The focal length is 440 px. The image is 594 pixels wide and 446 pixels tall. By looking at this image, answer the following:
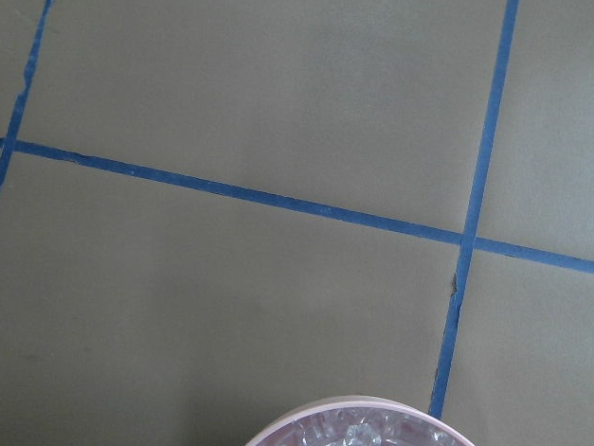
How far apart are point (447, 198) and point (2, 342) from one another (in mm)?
394

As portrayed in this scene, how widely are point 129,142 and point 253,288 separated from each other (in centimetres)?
16.6

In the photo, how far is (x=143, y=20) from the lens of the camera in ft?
1.28

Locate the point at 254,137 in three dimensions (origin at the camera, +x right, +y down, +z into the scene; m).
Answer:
(-0.037, -0.073, 0.377)

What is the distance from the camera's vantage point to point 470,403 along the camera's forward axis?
35.2cm

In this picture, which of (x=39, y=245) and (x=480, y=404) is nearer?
(x=480, y=404)

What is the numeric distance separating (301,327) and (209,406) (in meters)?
0.10

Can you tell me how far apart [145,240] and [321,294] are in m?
0.16

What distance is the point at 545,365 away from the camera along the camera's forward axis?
35.2cm

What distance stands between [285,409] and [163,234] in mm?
177

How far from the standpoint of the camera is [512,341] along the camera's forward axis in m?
0.35

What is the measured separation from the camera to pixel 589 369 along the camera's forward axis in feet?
1.15

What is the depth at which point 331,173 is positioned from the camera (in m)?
0.37

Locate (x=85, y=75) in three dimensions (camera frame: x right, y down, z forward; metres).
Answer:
(-0.187, -0.131, 0.387)

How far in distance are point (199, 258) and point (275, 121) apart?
0.437ft

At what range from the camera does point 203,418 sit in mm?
359

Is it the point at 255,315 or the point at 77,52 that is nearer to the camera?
the point at 255,315

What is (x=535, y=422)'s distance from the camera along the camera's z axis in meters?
0.35

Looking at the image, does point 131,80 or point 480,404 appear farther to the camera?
point 131,80

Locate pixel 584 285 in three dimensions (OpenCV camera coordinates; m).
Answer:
(0.235, 0.051, 0.356)

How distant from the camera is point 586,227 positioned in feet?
1.18
